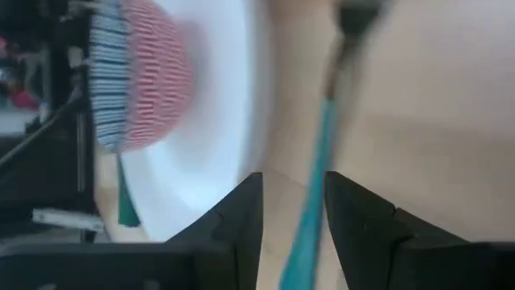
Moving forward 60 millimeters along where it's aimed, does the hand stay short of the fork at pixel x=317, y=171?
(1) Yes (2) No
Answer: (2)
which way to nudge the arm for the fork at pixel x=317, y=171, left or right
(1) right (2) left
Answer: (1)
